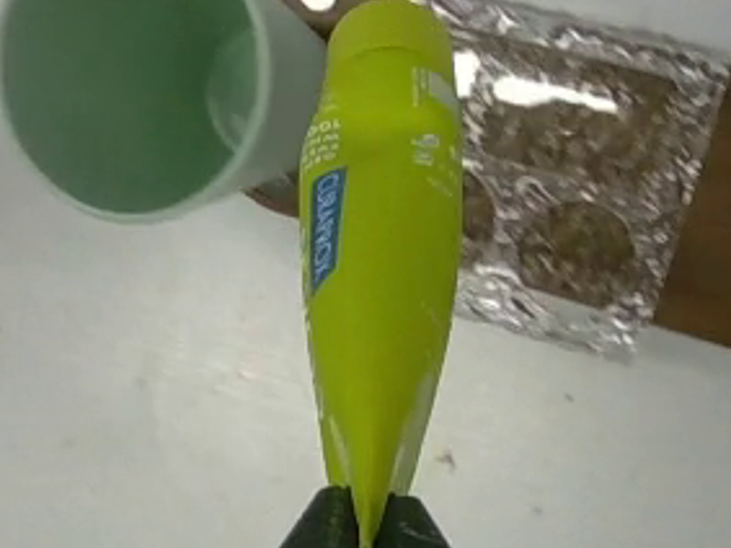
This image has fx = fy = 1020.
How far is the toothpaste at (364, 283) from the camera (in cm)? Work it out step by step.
True size ~ 2.5 cm
Edges: (303, 283), (455, 283)
Size in the image = 455 - 303 = 152 px
Distance from the camera = focal length * true size / size in the image = 1020 * 2.5 / 152 = 16.8 cm
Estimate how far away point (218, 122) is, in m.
0.42
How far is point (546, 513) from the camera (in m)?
0.45
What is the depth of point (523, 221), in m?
0.32
